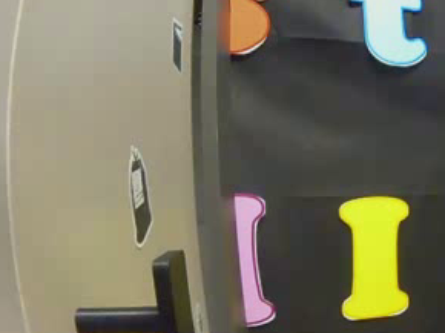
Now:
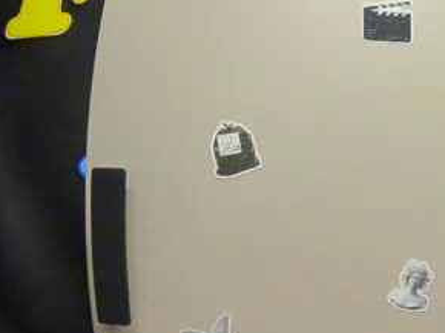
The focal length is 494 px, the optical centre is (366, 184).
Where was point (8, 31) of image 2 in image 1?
out of view
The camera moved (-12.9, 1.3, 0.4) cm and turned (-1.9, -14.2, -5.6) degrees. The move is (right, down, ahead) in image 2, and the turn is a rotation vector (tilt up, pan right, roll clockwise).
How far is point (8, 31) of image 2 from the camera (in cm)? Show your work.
In image 1: out of view, so can't triangulate
Depth: about 76.3 cm
